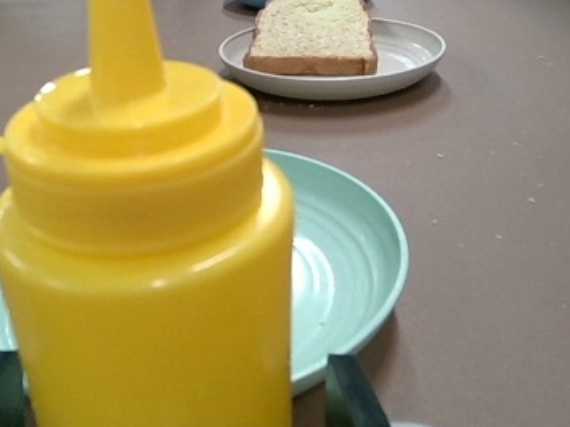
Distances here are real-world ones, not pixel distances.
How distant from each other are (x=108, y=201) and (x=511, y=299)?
248 mm

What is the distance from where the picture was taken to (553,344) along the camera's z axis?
26.5 cm

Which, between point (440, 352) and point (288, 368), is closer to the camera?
point (288, 368)

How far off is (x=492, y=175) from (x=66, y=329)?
0.344 meters

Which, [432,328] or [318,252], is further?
[318,252]

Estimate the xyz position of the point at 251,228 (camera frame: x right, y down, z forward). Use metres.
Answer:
(-0.005, 0.002, 0.084)

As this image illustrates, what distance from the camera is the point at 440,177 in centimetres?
38.7

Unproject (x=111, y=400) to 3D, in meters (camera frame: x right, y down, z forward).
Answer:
(-0.024, 0.026, 0.088)

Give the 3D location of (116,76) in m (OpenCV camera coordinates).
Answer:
(-0.023, -0.018, 0.080)

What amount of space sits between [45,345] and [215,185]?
3.4 centimetres

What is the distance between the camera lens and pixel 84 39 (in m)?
0.689

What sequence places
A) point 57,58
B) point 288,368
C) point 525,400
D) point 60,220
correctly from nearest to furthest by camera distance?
1. point 60,220
2. point 288,368
3. point 525,400
4. point 57,58

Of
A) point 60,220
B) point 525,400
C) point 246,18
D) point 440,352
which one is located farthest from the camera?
point 246,18

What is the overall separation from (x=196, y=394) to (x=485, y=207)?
0.971ft

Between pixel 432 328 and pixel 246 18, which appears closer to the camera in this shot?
pixel 432 328

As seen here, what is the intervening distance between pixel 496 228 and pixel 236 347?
0.903 feet

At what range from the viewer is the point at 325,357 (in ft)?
0.803

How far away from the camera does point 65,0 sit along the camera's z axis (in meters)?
0.887

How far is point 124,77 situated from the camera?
0.265ft

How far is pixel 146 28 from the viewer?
0.082 m

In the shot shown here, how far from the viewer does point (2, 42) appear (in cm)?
69.4

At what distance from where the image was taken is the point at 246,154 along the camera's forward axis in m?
0.083

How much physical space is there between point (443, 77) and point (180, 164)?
504mm
